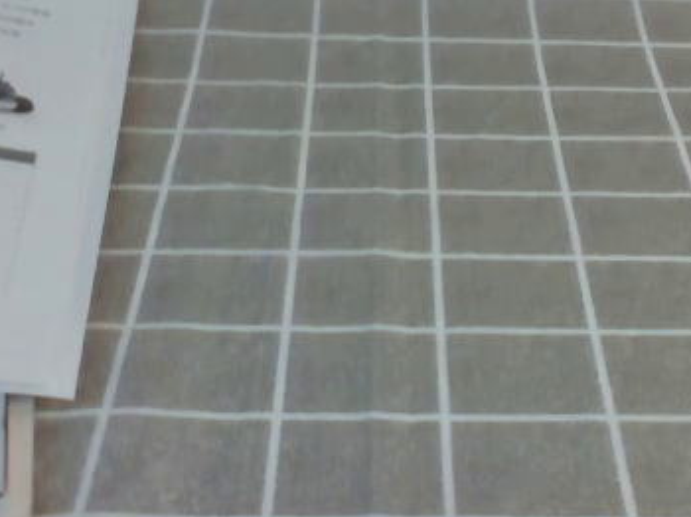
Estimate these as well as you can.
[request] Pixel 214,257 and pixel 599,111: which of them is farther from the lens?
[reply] pixel 599,111
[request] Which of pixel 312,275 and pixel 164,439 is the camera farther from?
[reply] pixel 312,275
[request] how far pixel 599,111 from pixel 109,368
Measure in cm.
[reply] 22.9
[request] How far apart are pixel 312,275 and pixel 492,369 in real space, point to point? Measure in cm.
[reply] 7.2
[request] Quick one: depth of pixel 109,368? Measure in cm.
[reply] 35.9
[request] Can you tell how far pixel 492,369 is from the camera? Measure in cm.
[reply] 35.8
